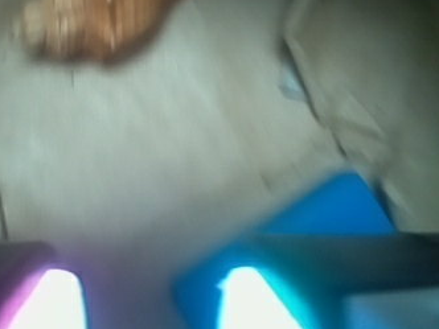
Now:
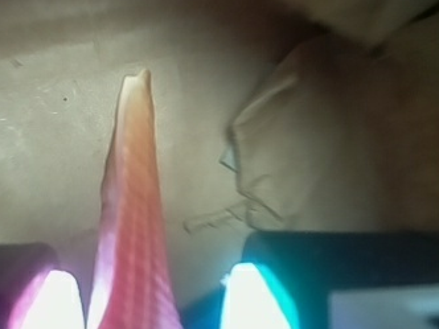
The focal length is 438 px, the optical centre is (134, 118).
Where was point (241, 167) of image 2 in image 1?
[308, 86]
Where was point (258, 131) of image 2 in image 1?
[314, 38]
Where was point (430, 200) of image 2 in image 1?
out of view
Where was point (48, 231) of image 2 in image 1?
[102, 237]
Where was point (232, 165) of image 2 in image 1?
[296, 88]
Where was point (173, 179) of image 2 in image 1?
[231, 127]
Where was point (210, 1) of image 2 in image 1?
out of view
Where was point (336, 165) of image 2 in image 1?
[422, 49]
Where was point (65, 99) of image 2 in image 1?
[72, 76]
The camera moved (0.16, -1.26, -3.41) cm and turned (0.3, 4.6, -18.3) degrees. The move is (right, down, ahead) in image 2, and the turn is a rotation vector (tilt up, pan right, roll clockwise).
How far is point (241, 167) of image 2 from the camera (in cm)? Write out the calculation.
In image 1: (308, 86)
Lens distortion: small
Without the rotation = (308, 86) rotated by (-0.3, -4.6, 18.3) degrees = (270, 138)
Disparity in x = 270 - 241 = 29 px
Pixels from centre = 270 - 134 = 136 px
Depth = (focal length * move right - pixels from centre * move ahead) / disparity = (438 * 0.16 - 136 * (-3.41)) / 29 = (70.08 - (-463.76)) / 29 = 533.84 / 29 = 18.4 cm
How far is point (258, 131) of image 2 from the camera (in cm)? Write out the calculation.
In image 1: (314, 38)
Lens distortion: small
Without the rotation = (314, 38) rotated by (-0.3, -4.6, 18.3) degrees = (290, 96)
Disparity in y = 96 - 131 = -35 px
Pixels from centre = 96 - 118 = -22 px
Depth = (focal length * move down - pixels from centre * move ahead) / disparity = (438 * (-1.26) - (-22) * (-3.41)) / (-35) = (-551.88 - 75.02) / (-35) = -626.9 / (-35) = 17.9 cm
